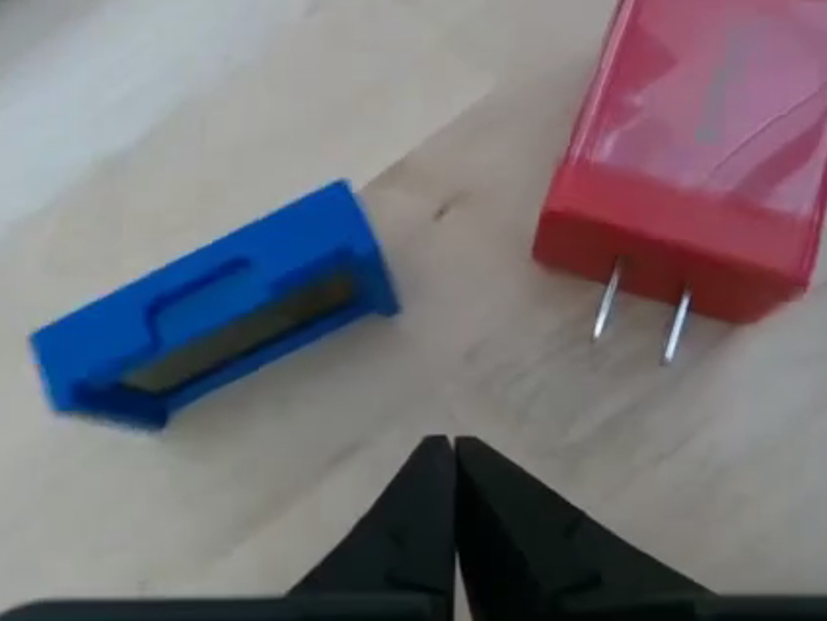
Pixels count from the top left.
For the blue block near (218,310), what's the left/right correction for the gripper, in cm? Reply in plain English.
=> Taken left-right from the claw, the blue block near (218,310) is located 3.8 cm left.
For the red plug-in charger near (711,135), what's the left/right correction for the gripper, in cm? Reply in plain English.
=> Taken left-right from the claw, the red plug-in charger near (711,135) is located 4.4 cm right.
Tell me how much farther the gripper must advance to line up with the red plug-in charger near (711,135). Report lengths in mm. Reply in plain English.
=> The fingertips would come level with the red plug-in charger near (711,135) after a forward move of 16 mm.
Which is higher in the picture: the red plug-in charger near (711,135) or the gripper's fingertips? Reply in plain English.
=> The red plug-in charger near (711,135) is higher in the picture.
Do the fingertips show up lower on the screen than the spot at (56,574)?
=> No.
